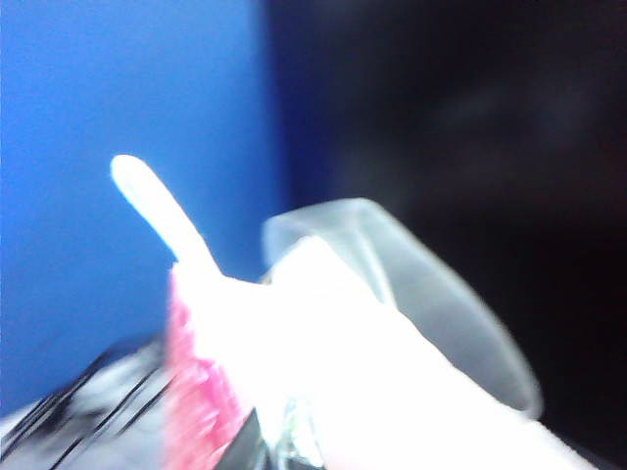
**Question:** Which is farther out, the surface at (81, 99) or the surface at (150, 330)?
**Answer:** The surface at (150, 330).

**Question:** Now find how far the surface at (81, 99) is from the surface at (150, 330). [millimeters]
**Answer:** 304 mm.

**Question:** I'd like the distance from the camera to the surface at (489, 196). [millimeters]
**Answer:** 234 mm.

